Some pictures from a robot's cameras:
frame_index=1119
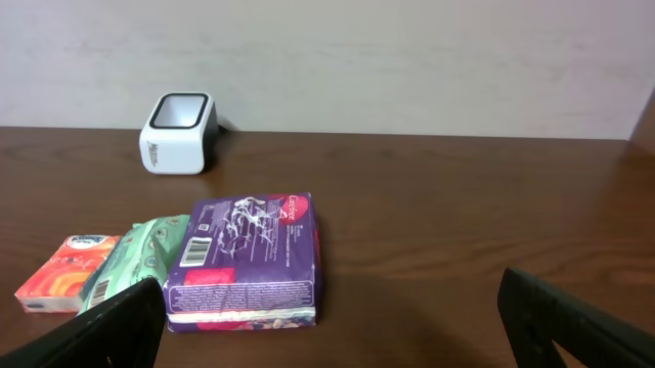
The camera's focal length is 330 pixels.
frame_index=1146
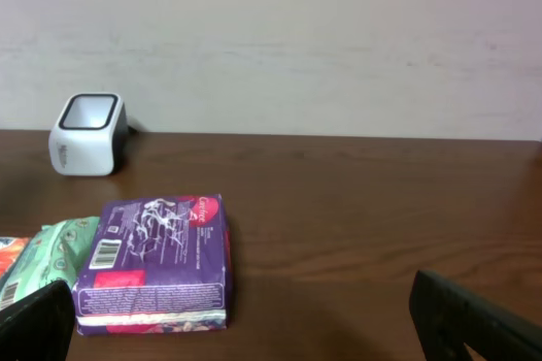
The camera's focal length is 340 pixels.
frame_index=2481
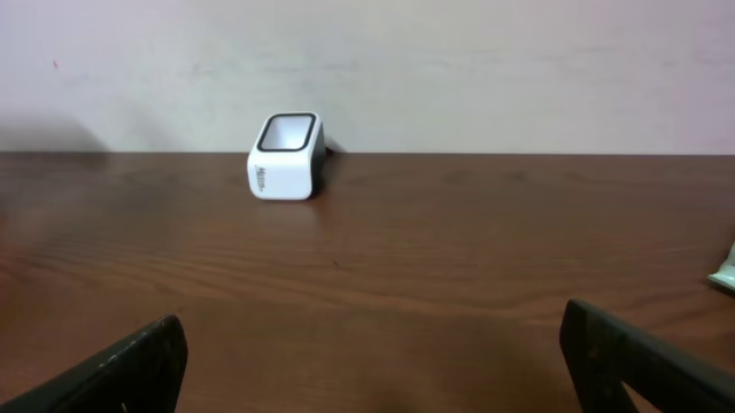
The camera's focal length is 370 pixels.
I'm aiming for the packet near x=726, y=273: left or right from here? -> The lateral correction needed for the packet near x=726, y=273 is to the right.
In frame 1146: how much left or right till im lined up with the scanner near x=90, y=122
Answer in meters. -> The left-right offset of the scanner near x=90, y=122 with respect to the end effector is 0.208m to the left.
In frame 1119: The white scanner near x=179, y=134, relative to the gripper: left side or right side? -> The white scanner near x=179, y=134 lies to the gripper's left.
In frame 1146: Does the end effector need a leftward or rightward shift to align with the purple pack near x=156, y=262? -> Relative to the gripper, the purple pack near x=156, y=262 is on the left.
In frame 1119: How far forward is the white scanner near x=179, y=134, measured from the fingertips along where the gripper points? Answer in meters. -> Counting only the direction the gripper points, the white scanner near x=179, y=134 is ahead of the jaw tips by 0.361m.
